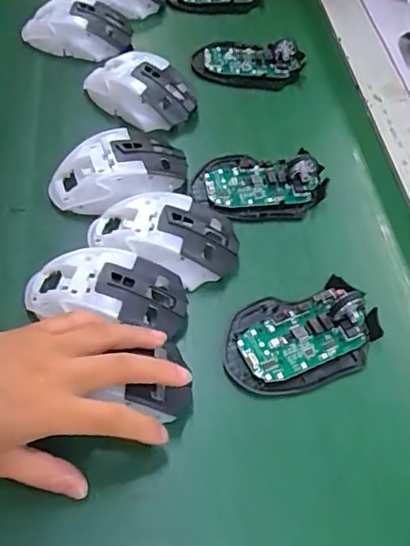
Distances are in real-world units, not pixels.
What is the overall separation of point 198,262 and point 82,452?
6.08 inches

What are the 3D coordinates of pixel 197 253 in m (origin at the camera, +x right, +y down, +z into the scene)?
(-0.005, -0.014, 0.391)

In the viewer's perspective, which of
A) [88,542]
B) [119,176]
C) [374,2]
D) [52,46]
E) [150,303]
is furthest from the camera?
[374,2]

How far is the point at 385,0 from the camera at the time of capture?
25.19 inches

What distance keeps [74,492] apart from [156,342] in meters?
0.100

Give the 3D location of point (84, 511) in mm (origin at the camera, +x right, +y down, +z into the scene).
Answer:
(-72, 142, 310)

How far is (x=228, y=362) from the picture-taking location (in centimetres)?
36.7

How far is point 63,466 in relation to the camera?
0.985 ft

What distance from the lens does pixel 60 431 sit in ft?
0.912

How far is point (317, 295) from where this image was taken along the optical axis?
390 millimetres

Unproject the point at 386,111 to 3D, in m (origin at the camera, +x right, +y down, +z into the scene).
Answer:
(0.180, -0.160, 0.537)

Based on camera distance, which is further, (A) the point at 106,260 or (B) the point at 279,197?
(B) the point at 279,197

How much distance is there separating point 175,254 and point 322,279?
0.370 feet

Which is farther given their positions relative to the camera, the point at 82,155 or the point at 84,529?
the point at 82,155

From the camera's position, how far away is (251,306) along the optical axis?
39.2 centimetres

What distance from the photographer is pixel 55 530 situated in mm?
301

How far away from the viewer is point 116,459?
32.3cm

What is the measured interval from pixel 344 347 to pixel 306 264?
7.2cm

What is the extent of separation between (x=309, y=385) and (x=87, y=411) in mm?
156

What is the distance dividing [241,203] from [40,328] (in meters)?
0.208

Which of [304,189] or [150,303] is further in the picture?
[304,189]

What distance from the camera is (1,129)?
0.580 meters

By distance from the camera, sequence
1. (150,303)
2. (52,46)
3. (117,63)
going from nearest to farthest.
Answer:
1. (150,303)
2. (117,63)
3. (52,46)
